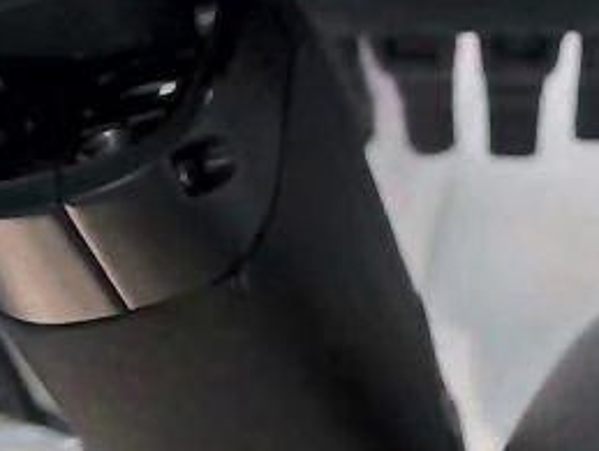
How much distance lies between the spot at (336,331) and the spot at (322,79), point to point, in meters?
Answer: 0.023 meters.
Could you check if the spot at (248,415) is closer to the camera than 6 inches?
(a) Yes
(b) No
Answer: a
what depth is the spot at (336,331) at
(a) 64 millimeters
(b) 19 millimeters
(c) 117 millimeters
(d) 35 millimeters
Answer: a
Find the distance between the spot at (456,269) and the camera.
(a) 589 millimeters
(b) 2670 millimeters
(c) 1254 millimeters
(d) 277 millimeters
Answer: a
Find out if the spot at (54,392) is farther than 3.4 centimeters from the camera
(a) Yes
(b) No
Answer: a
